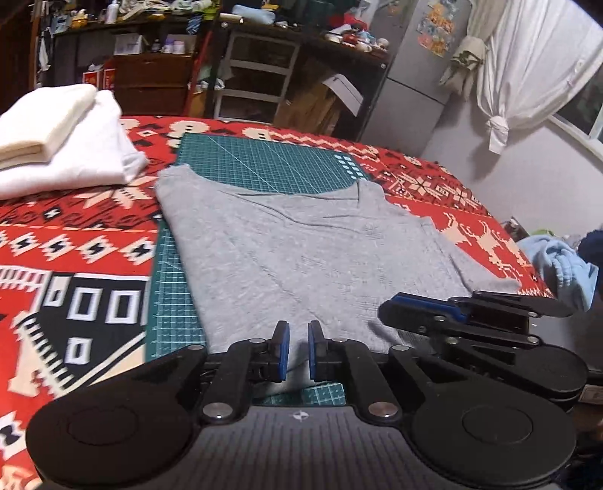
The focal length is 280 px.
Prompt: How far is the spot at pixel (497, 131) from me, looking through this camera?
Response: 1.117 m

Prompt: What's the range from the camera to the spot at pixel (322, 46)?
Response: 1.238 m

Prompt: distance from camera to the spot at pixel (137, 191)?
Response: 0.261 m

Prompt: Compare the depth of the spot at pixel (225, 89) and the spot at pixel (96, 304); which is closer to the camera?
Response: the spot at pixel (96, 304)

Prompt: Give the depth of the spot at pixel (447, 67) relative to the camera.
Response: 1.265 m

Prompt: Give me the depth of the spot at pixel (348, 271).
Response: 0.250 m

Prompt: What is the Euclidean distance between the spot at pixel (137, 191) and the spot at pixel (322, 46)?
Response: 1.529 m

